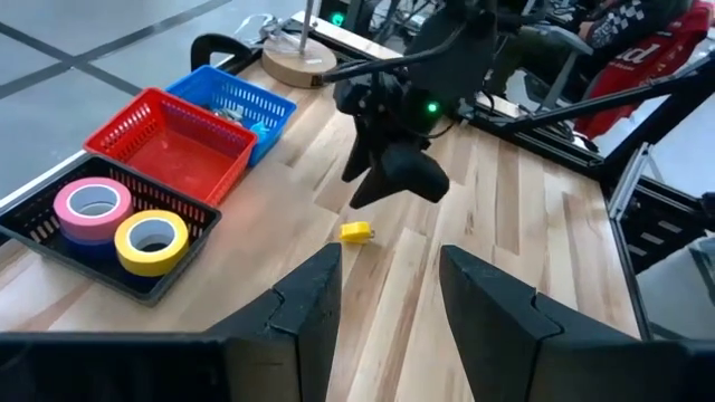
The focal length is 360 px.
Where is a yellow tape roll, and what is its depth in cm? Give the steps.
Location: (154, 229)
Edge pixels: (151, 210), (151, 276)
Apparent size = 276 - 210 = 66 px
Real size ~ 6.5 cm
Distance from the camera = focal length * real size / apparent size = 360 * 6.5 / 66 = 35.5 cm
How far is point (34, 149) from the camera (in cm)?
143.4
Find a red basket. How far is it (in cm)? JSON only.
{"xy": [164, 135], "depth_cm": 47.8}
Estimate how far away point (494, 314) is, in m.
0.072
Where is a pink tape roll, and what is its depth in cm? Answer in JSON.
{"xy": [93, 201], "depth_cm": 35.6}
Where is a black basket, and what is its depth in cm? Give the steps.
Location: (28, 218)
Edge pixels: (36, 186), (190, 261)
Apparent size = sqrt((190 - 36)**2 + (261 - 186)**2) = 171 px
Real size ~ 16.0 cm
Distance from the camera = focal length * real size / apparent size = 360 * 16.0 / 171 = 33.7 cm
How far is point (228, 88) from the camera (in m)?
0.539
